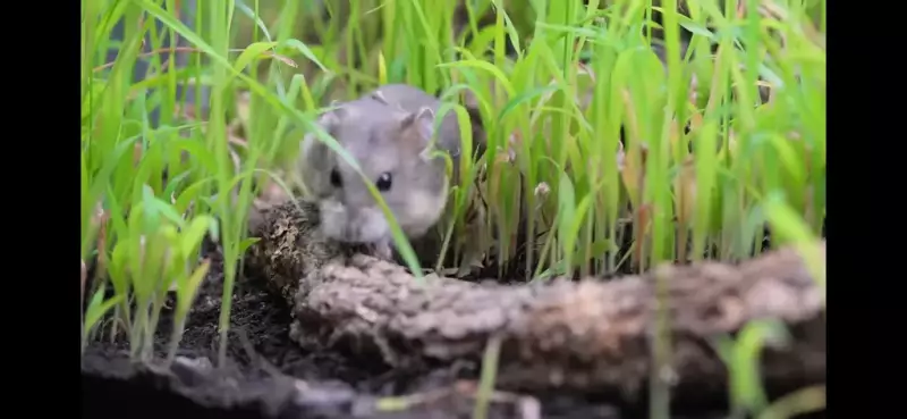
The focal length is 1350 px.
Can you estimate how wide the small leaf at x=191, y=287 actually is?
0.3 inches

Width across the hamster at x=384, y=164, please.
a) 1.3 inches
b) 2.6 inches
b

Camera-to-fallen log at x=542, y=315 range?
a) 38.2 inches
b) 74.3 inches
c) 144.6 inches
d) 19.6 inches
d

